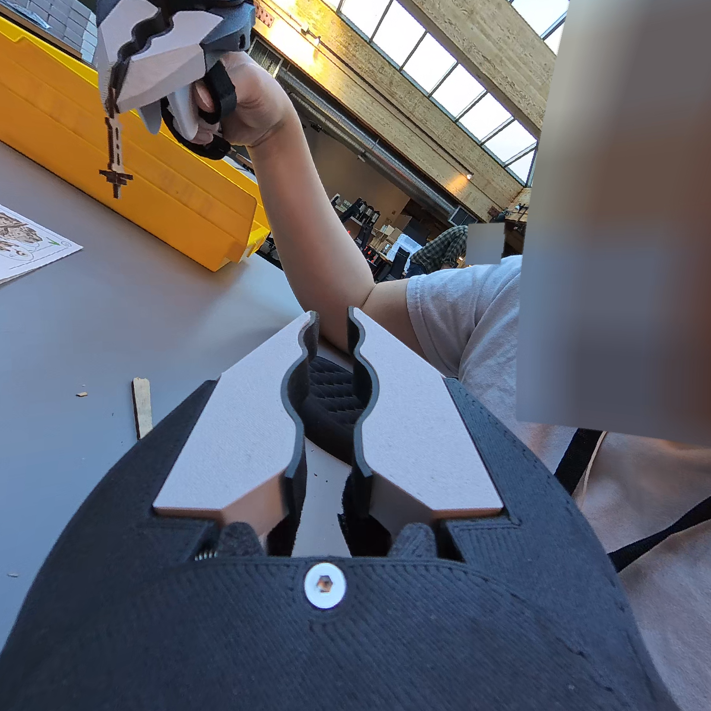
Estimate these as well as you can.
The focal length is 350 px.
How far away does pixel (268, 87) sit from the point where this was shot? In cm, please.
27.5 cm

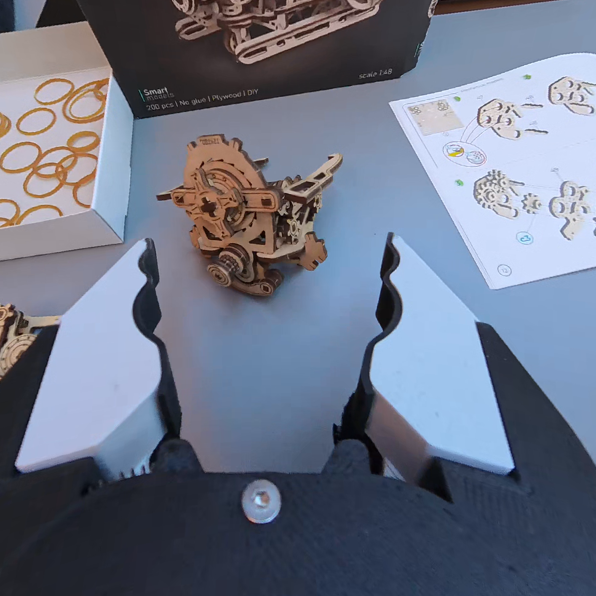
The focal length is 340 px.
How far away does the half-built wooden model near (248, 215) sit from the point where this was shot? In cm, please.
13.7 cm

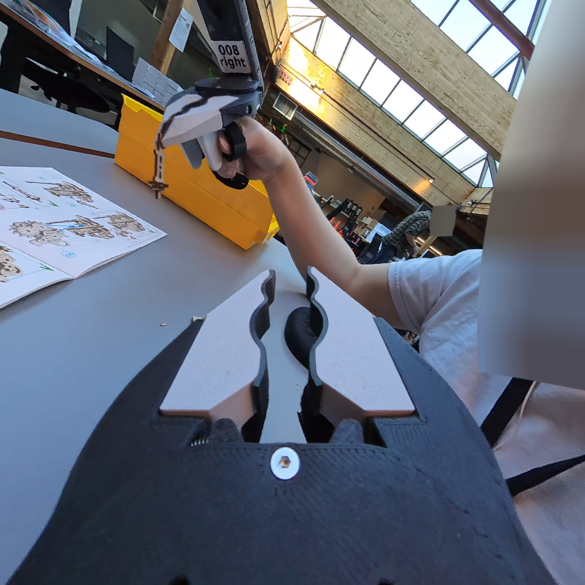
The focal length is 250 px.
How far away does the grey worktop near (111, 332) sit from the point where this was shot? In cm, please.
16.6 cm

